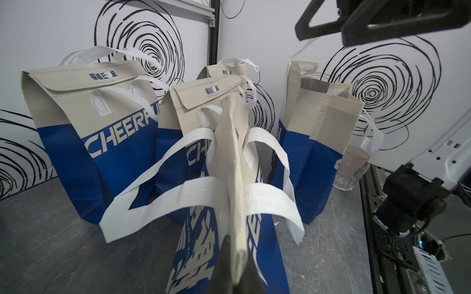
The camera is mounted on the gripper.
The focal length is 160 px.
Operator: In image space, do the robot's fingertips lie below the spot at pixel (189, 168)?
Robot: yes
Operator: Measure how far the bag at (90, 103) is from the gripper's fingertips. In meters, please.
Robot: 0.29
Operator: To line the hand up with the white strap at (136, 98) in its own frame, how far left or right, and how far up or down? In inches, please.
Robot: left by 7 and up by 1
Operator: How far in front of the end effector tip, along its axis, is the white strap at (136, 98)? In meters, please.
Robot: 0.25
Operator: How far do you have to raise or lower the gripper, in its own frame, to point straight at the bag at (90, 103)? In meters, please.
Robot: up by 0.03
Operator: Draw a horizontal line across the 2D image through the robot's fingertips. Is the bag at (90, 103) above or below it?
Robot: above
